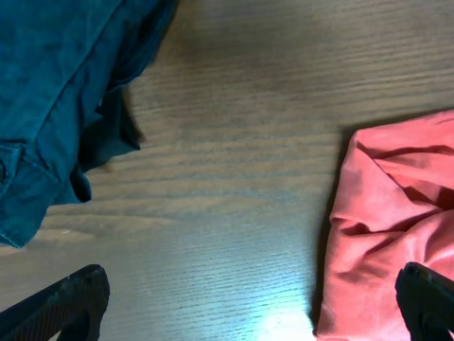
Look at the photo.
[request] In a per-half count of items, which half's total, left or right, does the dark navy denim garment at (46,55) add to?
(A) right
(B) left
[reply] B
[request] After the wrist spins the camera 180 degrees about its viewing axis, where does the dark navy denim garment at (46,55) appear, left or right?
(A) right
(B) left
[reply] A
